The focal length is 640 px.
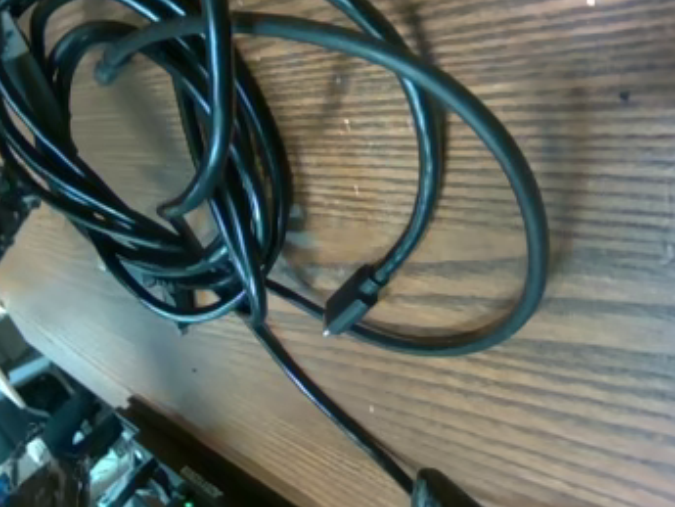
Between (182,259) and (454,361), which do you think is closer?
(454,361)

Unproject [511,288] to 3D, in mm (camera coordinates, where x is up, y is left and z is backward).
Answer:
(-8, -39, -151)

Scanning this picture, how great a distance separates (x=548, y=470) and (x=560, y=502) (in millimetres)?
12

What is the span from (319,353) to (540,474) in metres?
0.085

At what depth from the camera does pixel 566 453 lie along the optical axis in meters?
0.170

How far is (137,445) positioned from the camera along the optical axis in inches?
18.05

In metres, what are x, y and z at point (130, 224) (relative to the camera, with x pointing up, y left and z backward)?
(0.010, 0.070, -0.205)

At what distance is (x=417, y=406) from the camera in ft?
0.682

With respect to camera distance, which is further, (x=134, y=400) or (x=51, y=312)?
(x=51, y=312)

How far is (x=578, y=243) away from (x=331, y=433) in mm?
165

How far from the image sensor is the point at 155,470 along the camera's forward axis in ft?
1.430

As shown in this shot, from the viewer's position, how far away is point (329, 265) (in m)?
0.197

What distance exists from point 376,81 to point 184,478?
0.336 meters

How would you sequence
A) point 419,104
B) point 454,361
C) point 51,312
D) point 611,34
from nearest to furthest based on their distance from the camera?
point 611,34, point 419,104, point 454,361, point 51,312

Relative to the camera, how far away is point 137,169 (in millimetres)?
257

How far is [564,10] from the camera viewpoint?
4.24 inches

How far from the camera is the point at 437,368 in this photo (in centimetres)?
18.9

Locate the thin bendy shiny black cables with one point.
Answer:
[231, 192]
